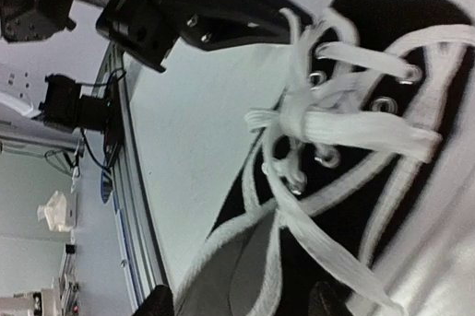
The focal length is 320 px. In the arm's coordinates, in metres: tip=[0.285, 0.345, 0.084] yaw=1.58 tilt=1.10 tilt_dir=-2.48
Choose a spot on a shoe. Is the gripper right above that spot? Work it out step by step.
Shoe: at (379, 132)
Where the gripper would land: (288, 288)
Offset right in the picture ≈ 0.037 m
Offset up in the picture ≈ 0.051 m
Picture right, in the arm's axes = (cos(yaw), sin(yaw)) = (cos(1.58), sin(1.58)) = (-0.009, 1.000)
Picture up, in the arm's axes = (-sin(yaw), cos(yaw)) = (-1.000, -0.009)
Move = offset right · picture right + offset up · picture up = 0.037 · (-0.009, 1.000) + 0.051 · (-1.000, -0.009) = (-0.051, 0.037) m
New position = tip + move = (0.285, 0.345) + (-0.051, 0.037) = (0.234, 0.382) m
Distance to move = √((-0.051)² + 0.037²) = 0.063 m
Lined up (within 0.02 m)? 0.063 ≥ 0.02, so no
